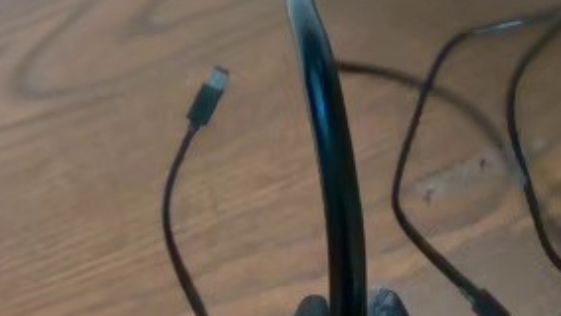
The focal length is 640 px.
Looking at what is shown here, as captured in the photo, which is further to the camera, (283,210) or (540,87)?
(283,210)

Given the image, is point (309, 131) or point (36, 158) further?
point (36, 158)

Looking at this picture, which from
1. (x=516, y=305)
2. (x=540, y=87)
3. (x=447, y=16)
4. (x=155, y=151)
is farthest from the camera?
(x=155, y=151)

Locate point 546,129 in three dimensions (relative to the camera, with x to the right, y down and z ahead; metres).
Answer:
(0.165, -0.018, 0.383)

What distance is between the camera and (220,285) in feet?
1.395

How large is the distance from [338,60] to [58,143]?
0.218 meters

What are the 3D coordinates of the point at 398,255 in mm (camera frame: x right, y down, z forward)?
(73, 60, 394)

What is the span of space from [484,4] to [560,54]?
0.060 m

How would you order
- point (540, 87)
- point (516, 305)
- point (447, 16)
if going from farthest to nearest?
point (447, 16), point (540, 87), point (516, 305)

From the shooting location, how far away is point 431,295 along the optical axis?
382 millimetres

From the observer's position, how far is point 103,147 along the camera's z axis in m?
0.478

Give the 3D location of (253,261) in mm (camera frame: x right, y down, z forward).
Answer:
(-16, 67, 422)

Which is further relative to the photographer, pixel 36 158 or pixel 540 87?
pixel 36 158

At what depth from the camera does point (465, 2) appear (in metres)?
0.418

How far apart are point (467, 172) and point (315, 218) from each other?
10.1 centimetres

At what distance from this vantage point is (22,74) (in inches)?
20.32

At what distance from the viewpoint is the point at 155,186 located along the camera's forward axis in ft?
1.498

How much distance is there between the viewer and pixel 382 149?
0.413 metres

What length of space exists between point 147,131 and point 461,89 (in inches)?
8.76

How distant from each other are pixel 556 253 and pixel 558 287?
0.76 inches

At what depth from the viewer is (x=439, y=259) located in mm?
384

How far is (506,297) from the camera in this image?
0.368m

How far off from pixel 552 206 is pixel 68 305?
32.6cm
